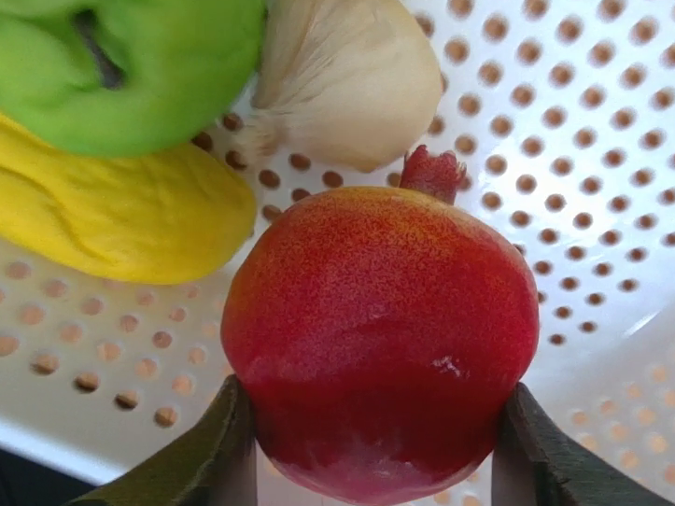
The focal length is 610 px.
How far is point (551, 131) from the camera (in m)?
0.19
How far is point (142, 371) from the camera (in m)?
0.18
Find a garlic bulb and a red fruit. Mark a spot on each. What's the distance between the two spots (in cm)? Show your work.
Garlic bulb: pixel (349, 84), depth ≈ 14.0 cm
Red fruit: pixel (383, 308), depth ≈ 11.1 cm
Gap across the image ≈ 5.3 cm
Depth gap = 14.0 − 11.1 = 2.9 cm
Distance = √(gap across the image² + depth gap²) = √(5.3² + 2.9²) = 6.0 cm
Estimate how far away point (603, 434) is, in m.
0.22
